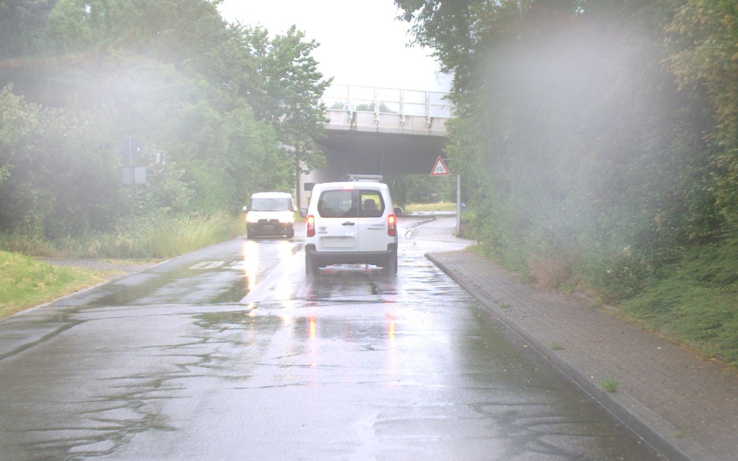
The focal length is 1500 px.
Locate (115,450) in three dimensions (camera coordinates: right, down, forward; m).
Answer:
(-1.54, 1.33, 9.16)

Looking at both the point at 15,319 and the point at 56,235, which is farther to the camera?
the point at 56,235

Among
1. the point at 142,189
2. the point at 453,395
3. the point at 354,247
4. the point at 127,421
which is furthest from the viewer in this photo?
the point at 142,189

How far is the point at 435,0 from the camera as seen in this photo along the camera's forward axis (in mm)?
22020

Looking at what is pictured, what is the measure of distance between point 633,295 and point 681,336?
9.24 feet

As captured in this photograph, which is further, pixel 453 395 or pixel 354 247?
pixel 354 247

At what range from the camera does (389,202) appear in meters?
28.1

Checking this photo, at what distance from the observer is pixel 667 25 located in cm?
1671

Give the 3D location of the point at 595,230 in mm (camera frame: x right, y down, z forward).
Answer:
(3086, 8, 20321)

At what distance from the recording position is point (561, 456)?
876 centimetres

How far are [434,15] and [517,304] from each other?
17.0 ft

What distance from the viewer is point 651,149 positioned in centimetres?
1736

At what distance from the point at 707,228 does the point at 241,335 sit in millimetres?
5233

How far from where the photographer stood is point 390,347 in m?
28.1

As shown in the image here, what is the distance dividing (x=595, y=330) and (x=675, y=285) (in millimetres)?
1493

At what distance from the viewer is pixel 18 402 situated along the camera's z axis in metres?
11.5

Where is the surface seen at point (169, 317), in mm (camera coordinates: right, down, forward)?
(-2594, 1122, 19540)

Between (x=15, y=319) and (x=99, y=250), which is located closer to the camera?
(x=15, y=319)

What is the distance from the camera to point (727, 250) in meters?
15.4

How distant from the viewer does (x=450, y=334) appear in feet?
191

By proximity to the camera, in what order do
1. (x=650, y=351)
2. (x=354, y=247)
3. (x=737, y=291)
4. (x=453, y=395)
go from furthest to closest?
(x=354, y=247), (x=737, y=291), (x=650, y=351), (x=453, y=395)

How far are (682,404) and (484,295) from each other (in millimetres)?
12540

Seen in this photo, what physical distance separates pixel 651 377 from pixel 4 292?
13.5 meters
